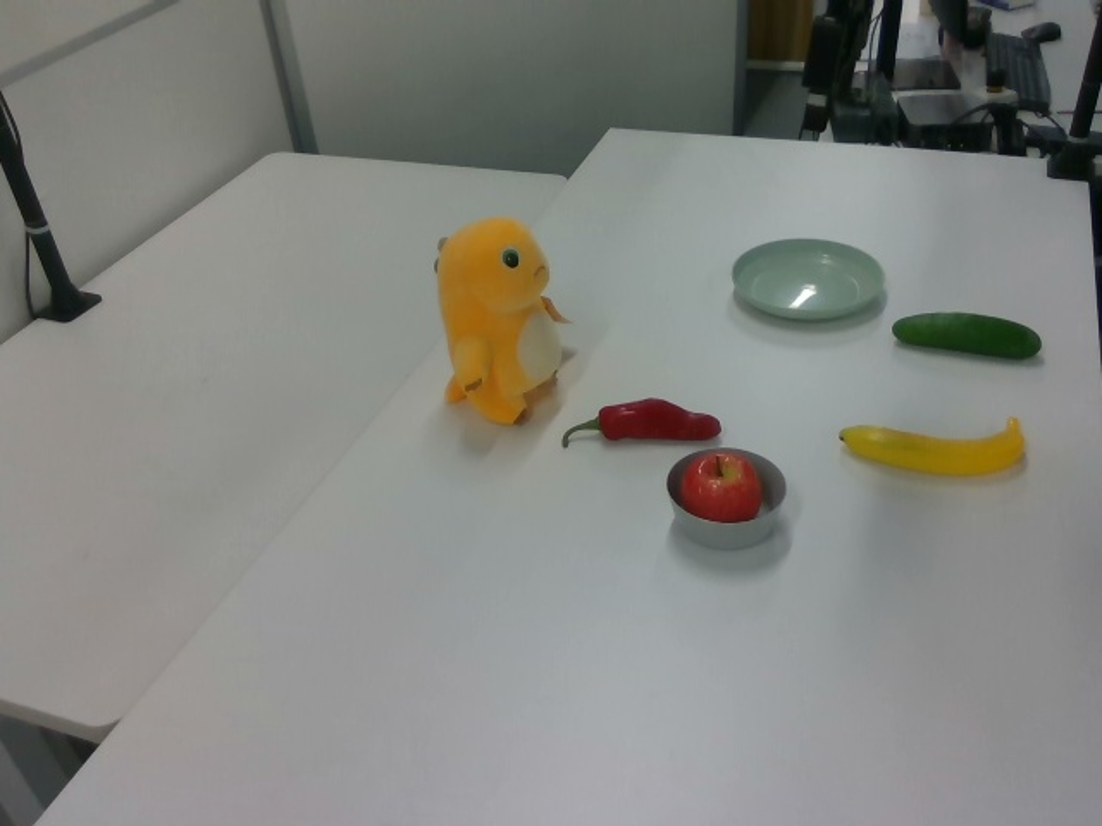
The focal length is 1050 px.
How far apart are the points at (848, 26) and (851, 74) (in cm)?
9.8
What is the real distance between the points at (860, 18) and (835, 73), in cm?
6.6
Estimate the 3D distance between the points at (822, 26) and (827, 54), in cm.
2.3
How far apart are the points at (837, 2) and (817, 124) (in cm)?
10.5
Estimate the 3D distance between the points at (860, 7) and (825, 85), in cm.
9.7
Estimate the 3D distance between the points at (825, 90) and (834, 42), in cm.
4.1
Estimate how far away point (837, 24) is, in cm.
90.0
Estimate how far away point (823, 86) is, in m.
0.924
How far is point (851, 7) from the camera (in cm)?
92.3
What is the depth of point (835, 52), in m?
0.908
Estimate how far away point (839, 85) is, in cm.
103.2
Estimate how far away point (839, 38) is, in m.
0.904
